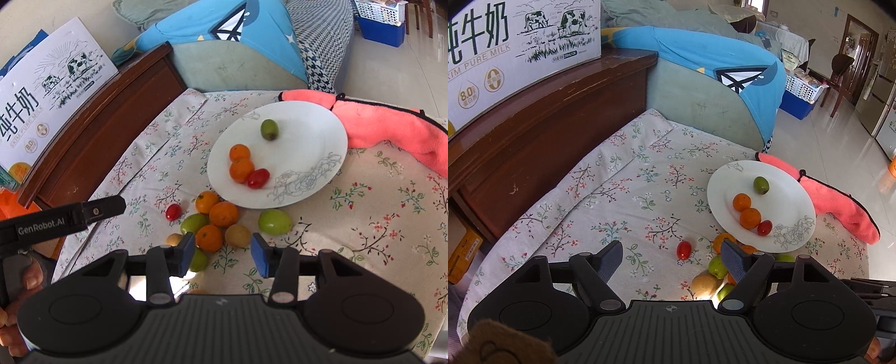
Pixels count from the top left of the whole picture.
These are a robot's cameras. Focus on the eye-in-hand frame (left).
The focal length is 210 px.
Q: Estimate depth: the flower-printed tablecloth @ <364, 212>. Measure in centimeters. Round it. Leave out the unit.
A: 19
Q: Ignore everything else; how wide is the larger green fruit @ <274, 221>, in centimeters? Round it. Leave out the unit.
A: 4
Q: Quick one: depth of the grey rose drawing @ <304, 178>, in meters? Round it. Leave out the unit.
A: 0.23
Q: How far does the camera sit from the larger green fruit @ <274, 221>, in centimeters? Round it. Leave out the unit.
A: 21
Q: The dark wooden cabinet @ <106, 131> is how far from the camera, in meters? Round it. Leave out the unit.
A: 0.39
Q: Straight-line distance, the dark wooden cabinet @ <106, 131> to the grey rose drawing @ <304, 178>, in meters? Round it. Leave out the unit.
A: 0.39
